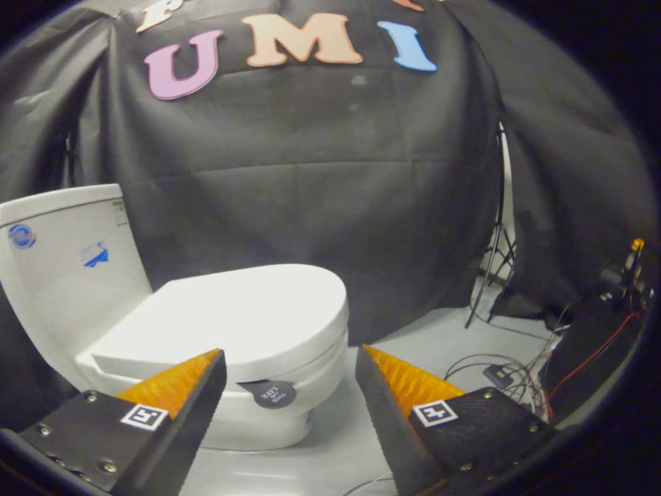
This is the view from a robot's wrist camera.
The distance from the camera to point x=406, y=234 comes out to 0.754 m.
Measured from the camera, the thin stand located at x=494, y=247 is 0.863 m away.
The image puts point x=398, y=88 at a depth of 0.621 m.
